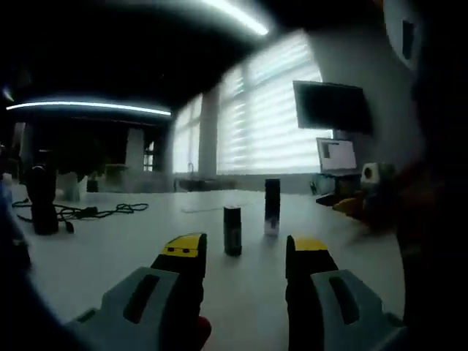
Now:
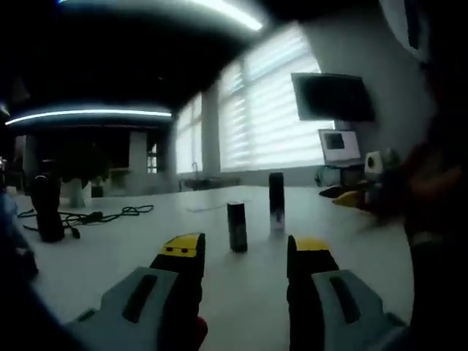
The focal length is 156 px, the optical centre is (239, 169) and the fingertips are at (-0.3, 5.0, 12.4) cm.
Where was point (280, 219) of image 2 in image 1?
[275, 226]
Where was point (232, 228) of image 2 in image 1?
[227, 231]
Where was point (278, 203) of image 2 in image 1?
[273, 209]
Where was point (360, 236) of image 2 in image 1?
[355, 244]
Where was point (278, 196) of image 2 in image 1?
[274, 202]
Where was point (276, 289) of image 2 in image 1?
[272, 292]
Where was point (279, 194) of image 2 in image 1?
[275, 200]
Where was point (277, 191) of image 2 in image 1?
[273, 197]
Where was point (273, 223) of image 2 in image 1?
[268, 229]
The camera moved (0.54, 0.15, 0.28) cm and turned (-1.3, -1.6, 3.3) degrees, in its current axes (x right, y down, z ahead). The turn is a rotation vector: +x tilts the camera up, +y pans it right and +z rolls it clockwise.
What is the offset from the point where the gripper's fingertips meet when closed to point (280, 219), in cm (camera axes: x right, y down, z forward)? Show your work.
Same point in image 1: (275, 226)
Lens distortion: small
With the camera's turn undone = (275, 226) rotated by (1.3, 1.6, -3.3) degrees = (282, 220)
Disparity in x = 282 − 280 = 2 px, too small to triangulate
Depth ≈ 29.6 cm
Right of the camera ≈ 8.3 cm
Down from the camera ≈ 10.3 cm
Offset = (right, down, depth) − fingertips = (8.3, 10.3, 29.6) − (-0.3, 5.0, 12.4) = (8.6, 5.3, 17.2) cm
Between the fingers? no
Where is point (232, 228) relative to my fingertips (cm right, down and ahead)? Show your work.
Same point in image 1: (227, 231)
Lens distortion: small
With the camera's turn undone = (227, 231) rotated by (1.3, 1.6, -3.3) degrees = (235, 227)
Disparity in x = 235 − 232 = 3 px, too small to triangulate
Depth ≈ 22.5 cm
Right of the camera ≈ -1.1 cm
Down from the camera ≈ 9.0 cm
Offset = (right, down, depth) − fingertips = (-1.1, 9.0, 22.5) − (-0.3, 5.0, 12.4) = (-0.8, 4.0, 10.1) cm
Between the fingers? no
